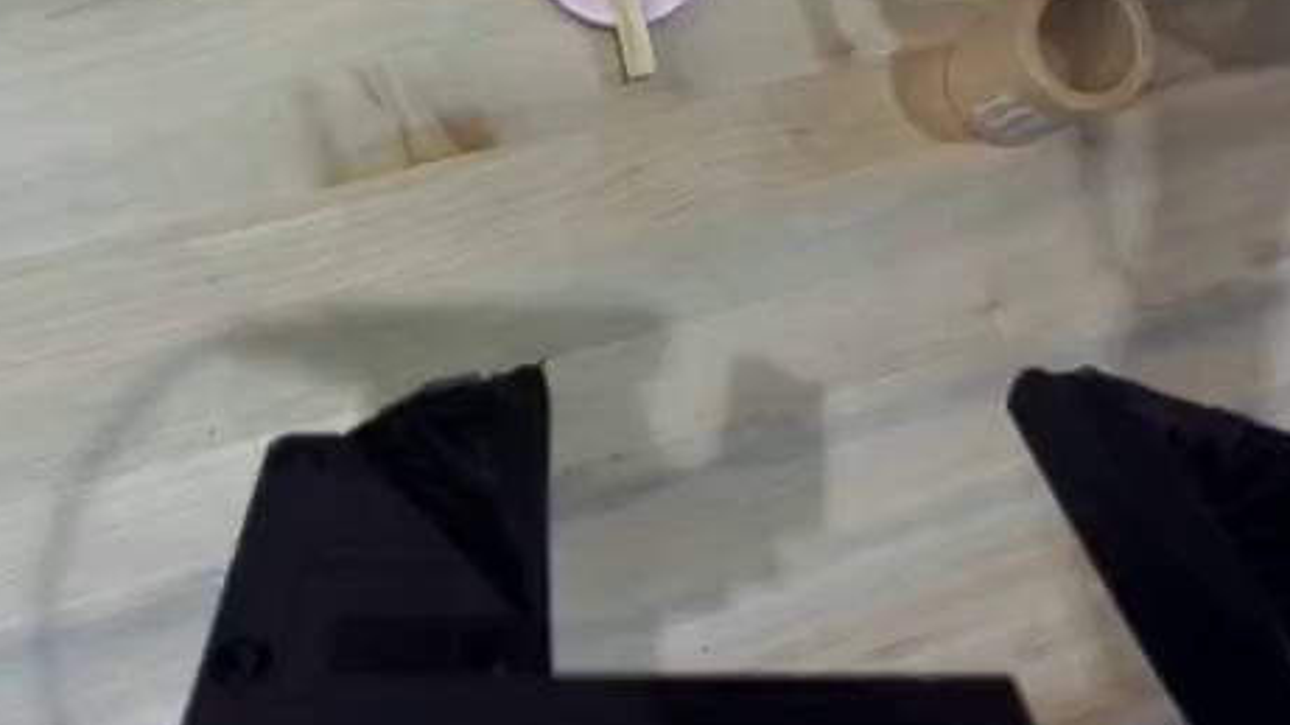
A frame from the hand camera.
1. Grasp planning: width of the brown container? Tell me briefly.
About 5.7 cm, judging by the image.
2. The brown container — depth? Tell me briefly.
Estimated at 39.8 cm.
